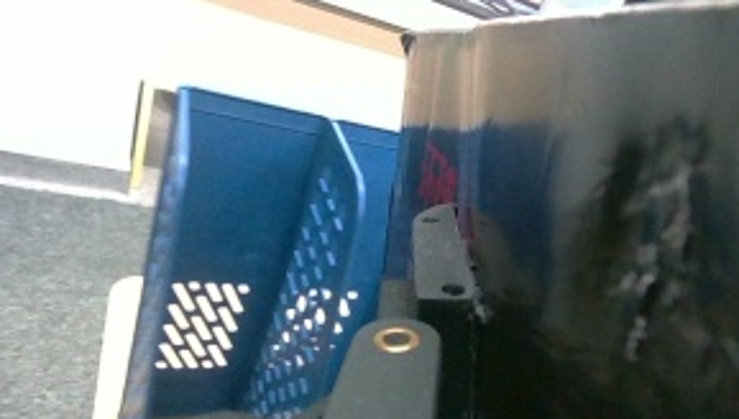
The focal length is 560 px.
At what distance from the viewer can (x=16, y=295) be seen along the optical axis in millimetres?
1225

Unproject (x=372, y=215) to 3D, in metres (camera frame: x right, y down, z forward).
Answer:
(0.003, 0.004, 0.380)

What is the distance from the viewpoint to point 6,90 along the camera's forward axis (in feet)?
4.584

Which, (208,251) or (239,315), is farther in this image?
(239,315)

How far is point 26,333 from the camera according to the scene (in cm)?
115.7

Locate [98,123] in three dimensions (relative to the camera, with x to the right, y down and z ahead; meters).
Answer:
(-0.698, -0.221, 1.499)

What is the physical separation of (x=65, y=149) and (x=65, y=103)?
13.4 cm

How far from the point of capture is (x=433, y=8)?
1.638m

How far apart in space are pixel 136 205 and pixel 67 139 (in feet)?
0.778

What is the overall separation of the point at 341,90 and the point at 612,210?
1.618 metres

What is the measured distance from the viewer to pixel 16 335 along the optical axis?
1.142 m

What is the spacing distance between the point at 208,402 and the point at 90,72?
4.001ft

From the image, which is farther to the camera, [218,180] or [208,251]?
[208,251]

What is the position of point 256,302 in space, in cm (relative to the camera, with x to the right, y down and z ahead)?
(-7.9, 6.6, 40.1)

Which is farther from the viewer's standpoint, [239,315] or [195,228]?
[239,315]

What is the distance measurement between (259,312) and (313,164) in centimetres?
12.7

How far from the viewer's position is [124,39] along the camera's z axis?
138.8 centimetres

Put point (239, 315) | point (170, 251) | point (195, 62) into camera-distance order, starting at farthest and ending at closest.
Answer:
point (195, 62) > point (239, 315) > point (170, 251)

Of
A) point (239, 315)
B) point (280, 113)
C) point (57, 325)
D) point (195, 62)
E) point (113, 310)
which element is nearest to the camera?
point (280, 113)

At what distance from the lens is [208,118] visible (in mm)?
312

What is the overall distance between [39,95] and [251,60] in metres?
0.515

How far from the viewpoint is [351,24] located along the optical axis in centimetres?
152.2

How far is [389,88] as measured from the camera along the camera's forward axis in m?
1.667
